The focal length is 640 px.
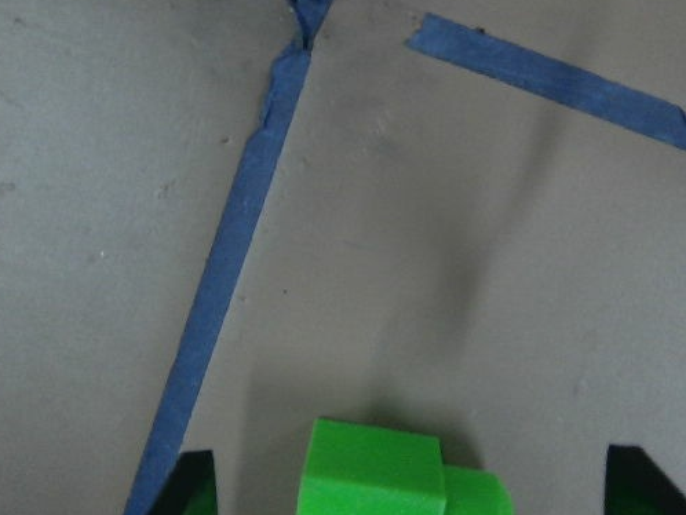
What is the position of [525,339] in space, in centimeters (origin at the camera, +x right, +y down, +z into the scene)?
(5.2, 2.4, 18.3)

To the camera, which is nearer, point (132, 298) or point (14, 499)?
point (132, 298)

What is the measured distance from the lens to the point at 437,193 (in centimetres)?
17.5

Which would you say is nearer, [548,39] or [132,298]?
[548,39]

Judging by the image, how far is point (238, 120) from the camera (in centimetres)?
17.5

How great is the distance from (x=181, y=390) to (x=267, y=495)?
4.3 centimetres

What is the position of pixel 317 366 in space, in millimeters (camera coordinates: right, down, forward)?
(-7, 32, 191)

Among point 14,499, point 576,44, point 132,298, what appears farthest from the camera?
point 14,499

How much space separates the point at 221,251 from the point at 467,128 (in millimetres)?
78

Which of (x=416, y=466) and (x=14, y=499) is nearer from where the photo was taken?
(x=416, y=466)

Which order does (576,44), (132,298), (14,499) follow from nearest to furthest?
(576,44) < (132,298) < (14,499)

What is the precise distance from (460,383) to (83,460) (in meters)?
0.120

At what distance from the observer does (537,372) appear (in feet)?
0.606

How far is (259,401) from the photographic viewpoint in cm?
19.5

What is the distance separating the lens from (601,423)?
18.7cm

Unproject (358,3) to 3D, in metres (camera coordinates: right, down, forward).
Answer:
(0.004, -0.067, 0.165)

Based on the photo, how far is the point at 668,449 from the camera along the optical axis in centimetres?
18.7

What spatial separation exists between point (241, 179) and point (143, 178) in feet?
0.092

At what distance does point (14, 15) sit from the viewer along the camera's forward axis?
0.174 m

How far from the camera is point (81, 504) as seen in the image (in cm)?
20.9

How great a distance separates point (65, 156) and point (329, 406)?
10.5cm

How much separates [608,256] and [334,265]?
0.251 ft

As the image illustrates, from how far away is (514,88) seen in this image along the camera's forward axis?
0.545 feet
